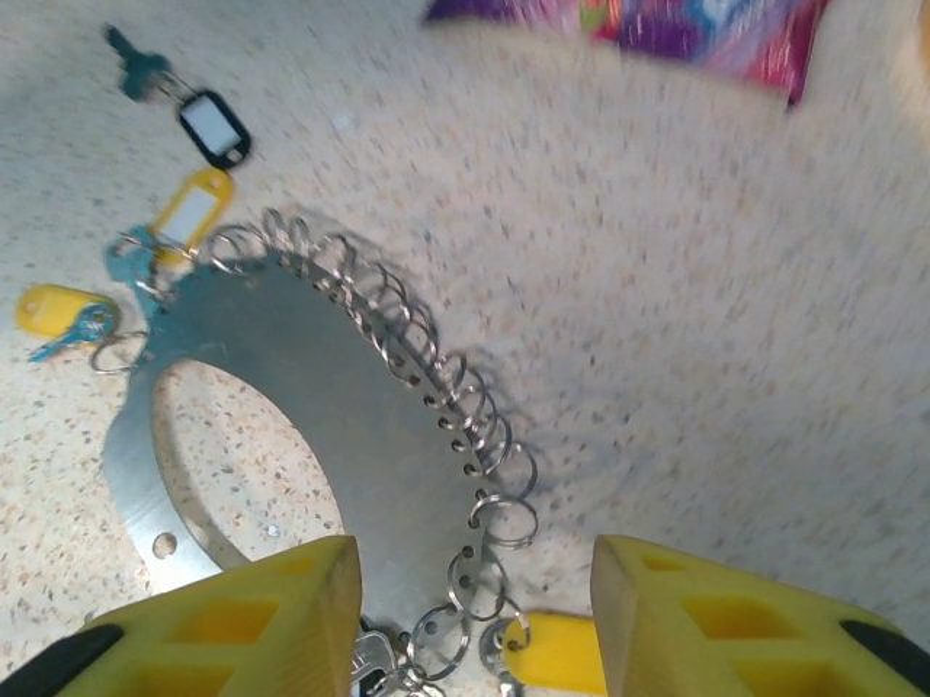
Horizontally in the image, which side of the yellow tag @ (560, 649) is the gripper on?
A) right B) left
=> B)
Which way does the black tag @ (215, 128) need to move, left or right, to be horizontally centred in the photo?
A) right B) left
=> A)
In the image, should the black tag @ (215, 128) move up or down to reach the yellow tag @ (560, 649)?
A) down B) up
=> A)
